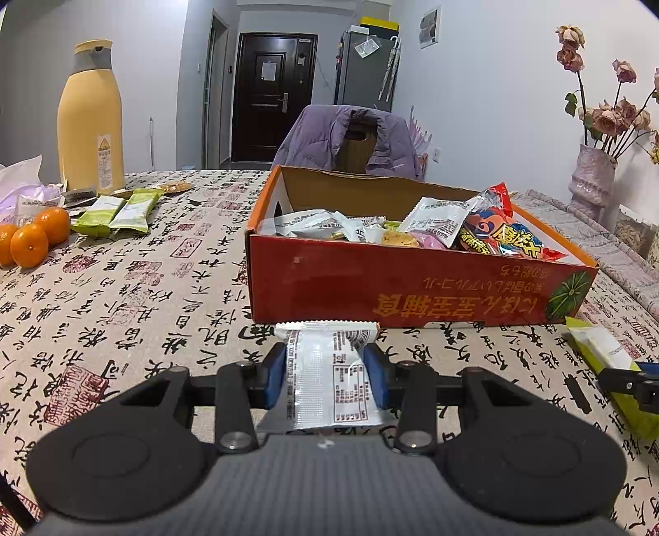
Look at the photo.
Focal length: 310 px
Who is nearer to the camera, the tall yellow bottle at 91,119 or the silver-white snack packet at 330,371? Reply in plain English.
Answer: Of the tall yellow bottle at 91,119 and the silver-white snack packet at 330,371, the lower depth value goes to the silver-white snack packet.
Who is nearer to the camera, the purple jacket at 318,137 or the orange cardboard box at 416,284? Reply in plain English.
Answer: Of the purple jacket at 318,137 and the orange cardboard box at 416,284, the lower depth value goes to the orange cardboard box.
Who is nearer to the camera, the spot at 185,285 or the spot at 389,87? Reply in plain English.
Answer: Of the spot at 185,285 and the spot at 389,87, the lower depth value goes to the spot at 185,285.
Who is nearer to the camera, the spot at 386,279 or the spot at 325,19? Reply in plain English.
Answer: Of the spot at 386,279 and the spot at 325,19, the lower depth value goes to the spot at 386,279.
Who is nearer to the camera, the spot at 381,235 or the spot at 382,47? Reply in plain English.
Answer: Of the spot at 381,235 and the spot at 382,47, the lower depth value goes to the spot at 381,235.
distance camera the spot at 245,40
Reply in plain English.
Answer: The camera sees the spot at 245,40 at a depth of 3437 millimetres.
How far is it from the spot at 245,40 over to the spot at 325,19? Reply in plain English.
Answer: The distance of the spot at 245,40 from the spot at 325,19 is about 1212 millimetres.
